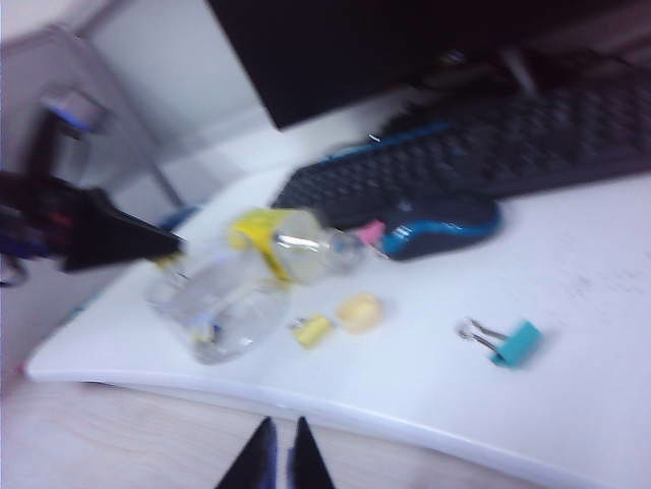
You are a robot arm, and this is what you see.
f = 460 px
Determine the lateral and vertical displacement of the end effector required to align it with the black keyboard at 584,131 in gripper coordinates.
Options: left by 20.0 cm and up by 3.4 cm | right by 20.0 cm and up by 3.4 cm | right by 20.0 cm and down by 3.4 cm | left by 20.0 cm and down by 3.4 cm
right by 20.0 cm and down by 3.4 cm
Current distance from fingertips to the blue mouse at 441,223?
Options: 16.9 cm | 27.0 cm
27.0 cm
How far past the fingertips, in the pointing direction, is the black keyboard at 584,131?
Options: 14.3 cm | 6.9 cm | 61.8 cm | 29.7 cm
29.7 cm
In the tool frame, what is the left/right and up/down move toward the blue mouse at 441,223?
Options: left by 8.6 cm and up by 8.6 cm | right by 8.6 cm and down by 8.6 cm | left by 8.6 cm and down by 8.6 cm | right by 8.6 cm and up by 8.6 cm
right by 8.6 cm and down by 8.6 cm
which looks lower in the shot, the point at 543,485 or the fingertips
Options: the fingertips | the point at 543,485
the point at 543,485
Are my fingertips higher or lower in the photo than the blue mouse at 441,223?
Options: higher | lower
lower
